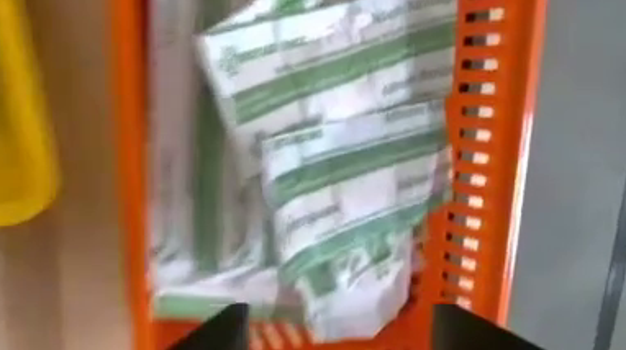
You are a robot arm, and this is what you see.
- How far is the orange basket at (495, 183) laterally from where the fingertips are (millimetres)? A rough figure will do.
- Right: 50 millimeters
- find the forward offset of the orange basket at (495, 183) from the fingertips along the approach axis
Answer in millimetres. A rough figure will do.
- 61 millimeters
